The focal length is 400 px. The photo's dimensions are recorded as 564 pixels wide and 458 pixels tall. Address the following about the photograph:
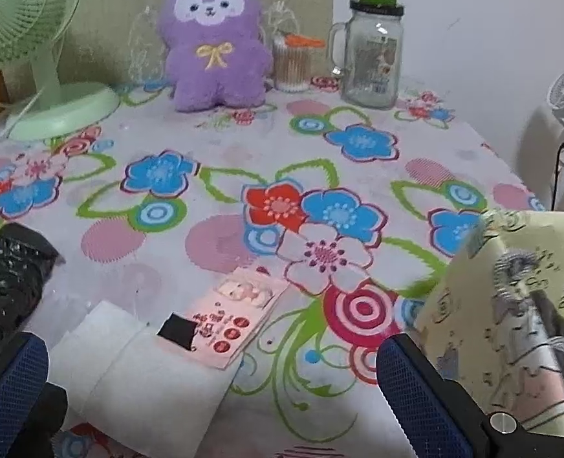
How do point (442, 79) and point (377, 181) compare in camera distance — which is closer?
point (377, 181)

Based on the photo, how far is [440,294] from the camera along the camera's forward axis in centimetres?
19.6

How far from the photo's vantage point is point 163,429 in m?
0.16

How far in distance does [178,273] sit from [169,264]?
12mm

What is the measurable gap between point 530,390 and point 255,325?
14.6cm

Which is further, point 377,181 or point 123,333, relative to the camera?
point 377,181

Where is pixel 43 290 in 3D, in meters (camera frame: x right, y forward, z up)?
(-0.165, 0.241, -0.045)

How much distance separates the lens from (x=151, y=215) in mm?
313

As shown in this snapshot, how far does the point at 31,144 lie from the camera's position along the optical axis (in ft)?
1.36

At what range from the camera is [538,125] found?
70.3 centimetres

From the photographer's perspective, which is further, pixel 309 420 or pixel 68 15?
pixel 68 15

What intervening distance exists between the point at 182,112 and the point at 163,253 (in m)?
0.26

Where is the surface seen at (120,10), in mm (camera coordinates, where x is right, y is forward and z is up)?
(-232, 503, 336)

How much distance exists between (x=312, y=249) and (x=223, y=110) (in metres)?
0.27

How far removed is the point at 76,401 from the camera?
155 millimetres

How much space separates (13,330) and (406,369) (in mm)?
235

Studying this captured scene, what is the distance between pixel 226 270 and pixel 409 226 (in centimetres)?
15.2

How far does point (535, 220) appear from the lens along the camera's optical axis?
0.540ft

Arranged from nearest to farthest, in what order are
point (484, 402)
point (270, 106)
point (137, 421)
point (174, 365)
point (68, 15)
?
1. point (484, 402)
2. point (137, 421)
3. point (174, 365)
4. point (68, 15)
5. point (270, 106)

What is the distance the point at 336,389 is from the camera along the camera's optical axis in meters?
0.20

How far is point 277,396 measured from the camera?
0.20 m

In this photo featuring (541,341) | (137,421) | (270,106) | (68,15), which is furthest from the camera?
(270,106)

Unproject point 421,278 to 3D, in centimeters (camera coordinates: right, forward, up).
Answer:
(10.0, 26.9, -3.4)
